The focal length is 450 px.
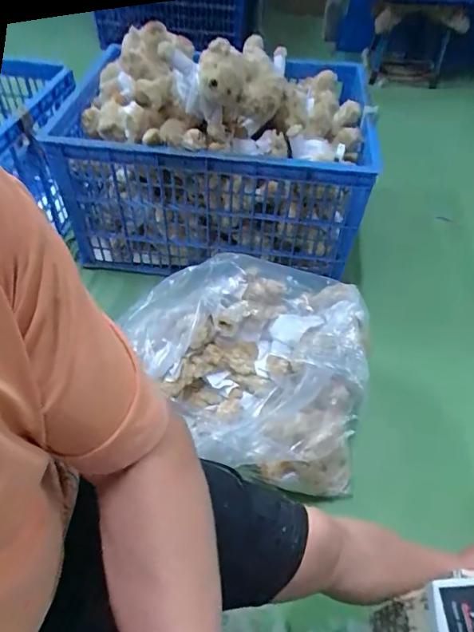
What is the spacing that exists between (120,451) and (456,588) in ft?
1.338

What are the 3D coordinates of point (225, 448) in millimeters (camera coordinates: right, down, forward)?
(-21, 239, 809)

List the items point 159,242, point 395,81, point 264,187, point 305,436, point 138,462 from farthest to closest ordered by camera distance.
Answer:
point 395,81 → point 159,242 → point 264,187 → point 305,436 → point 138,462

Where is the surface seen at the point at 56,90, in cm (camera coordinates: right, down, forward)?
(-52.8, -65.8, 130.3)

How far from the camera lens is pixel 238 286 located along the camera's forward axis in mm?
990

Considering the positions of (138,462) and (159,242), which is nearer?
(138,462)

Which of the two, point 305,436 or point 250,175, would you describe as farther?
point 250,175

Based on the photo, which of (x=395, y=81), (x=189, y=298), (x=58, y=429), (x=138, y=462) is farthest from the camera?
(x=395, y=81)

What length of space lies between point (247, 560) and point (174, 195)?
88.5cm

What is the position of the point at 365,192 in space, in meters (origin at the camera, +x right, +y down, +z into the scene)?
(0.318, -0.307, 1.110)

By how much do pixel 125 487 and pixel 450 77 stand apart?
1935 mm

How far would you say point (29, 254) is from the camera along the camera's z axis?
0.819ft

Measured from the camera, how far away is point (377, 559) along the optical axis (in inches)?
25.34

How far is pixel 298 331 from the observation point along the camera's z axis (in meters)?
0.933

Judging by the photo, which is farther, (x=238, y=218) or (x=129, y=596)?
(x=238, y=218)

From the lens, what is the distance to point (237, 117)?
1128 mm

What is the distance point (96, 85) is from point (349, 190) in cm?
76.5

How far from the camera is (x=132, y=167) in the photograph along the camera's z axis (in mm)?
1108

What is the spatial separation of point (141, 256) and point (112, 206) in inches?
7.24

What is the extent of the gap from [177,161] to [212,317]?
15.07 inches

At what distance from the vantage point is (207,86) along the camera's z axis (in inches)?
38.24

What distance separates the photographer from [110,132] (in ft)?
3.707

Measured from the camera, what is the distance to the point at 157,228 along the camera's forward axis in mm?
1256
